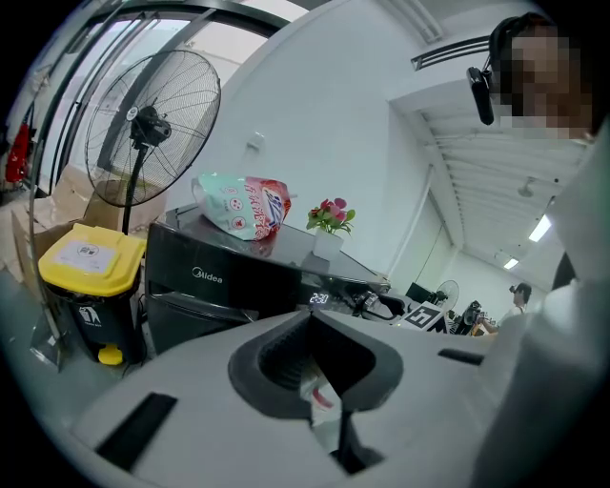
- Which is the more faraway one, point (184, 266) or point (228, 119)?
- point (228, 119)
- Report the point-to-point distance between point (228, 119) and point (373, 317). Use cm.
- approximately 116.9 cm
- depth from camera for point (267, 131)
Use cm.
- approximately 76.4 cm
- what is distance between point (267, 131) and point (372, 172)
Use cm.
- approximately 95.7 cm
